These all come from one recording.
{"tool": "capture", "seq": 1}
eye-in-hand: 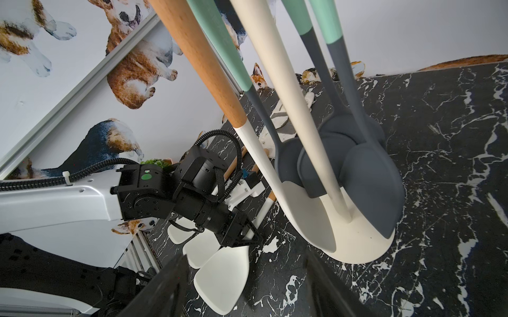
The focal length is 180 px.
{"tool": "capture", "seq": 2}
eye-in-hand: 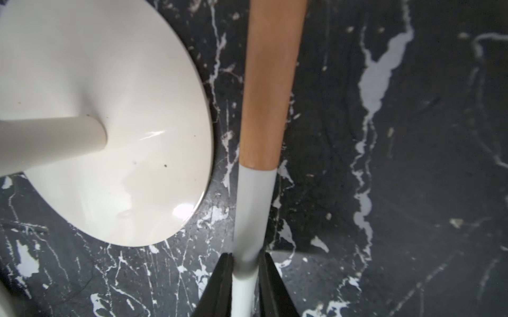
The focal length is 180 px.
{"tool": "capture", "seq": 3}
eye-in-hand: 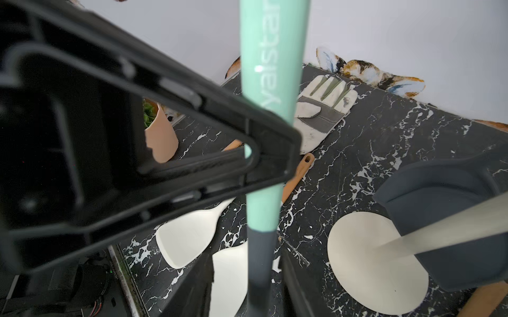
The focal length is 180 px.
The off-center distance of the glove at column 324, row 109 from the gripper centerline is 197 millimetres right.
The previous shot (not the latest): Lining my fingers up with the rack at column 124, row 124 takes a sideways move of 65 millimetres left.
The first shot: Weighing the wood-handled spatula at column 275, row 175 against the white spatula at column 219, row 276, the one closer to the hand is the wood-handled spatula.
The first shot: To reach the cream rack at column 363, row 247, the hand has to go right.
